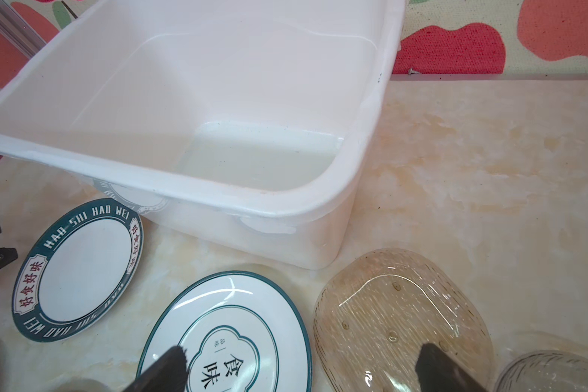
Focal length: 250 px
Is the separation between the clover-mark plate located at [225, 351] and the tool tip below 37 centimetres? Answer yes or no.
Yes.
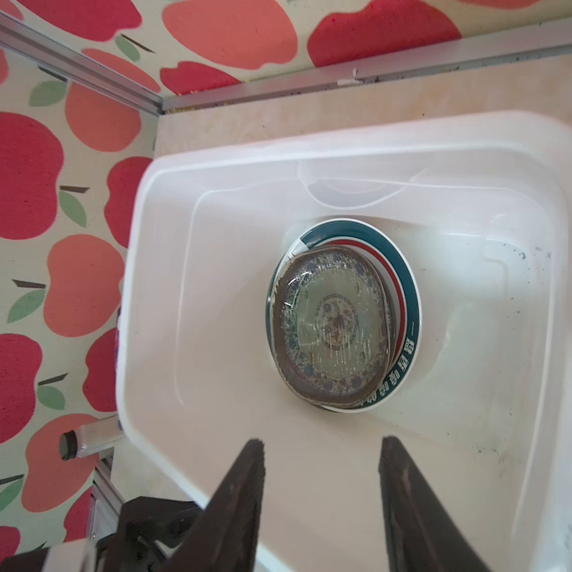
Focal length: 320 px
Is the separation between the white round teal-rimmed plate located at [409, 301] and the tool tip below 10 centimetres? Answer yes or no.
No.
